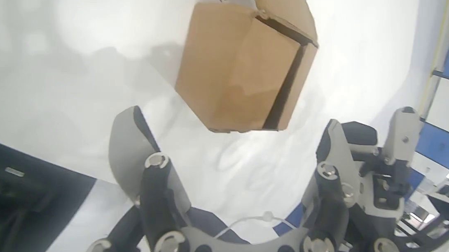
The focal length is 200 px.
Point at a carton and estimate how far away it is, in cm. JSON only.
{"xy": [246, 62], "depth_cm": 12.9}
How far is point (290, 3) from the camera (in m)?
0.144
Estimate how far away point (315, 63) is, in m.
0.297
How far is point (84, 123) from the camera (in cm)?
16.0
